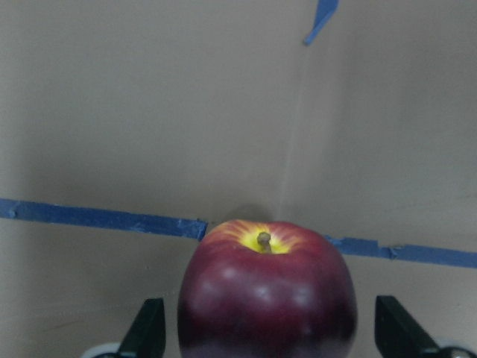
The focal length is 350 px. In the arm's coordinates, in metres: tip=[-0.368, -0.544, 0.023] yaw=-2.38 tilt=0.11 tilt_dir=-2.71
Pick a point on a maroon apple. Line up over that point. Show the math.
Maroon apple: at (267, 290)
Going straight down, the gripper lands at: (258, 277)
Offset right in the picture ≈ -0.006 m (measured parallel to the ground, though from here the point appears right of the landing spot)
Offset up in the picture ≈ 0.024 m (measured parallel to the ground, though from here the point appears below the landing spot)
Picture right, in the arm's axes = (cos(yaw), sin(yaw)) = (cos(-2.38), sin(-2.38)) = (-0.724, -0.690)
Picture up, in the arm's axes = (-sin(yaw), cos(yaw)) = (0.690, -0.724)
Move = offset right × picture right + offset up × picture up = -0.006 × (-0.724, -0.690) + 0.024 × (0.690, -0.724) = (0.021, -0.013) m
Goal = tip + move = (-0.368, -0.544) + (0.021, -0.013) = (-0.347, -0.557) m
Distance to move = √(0.021² + (-0.013)²) = 0.025 m
Lined up before moving (within 0.02 m)? 0.025 ≥ 0.02, so no
